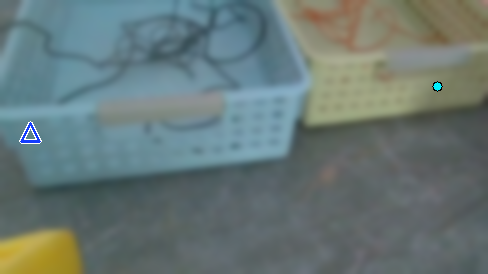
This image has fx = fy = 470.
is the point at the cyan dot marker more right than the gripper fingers Yep
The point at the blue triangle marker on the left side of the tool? Yep
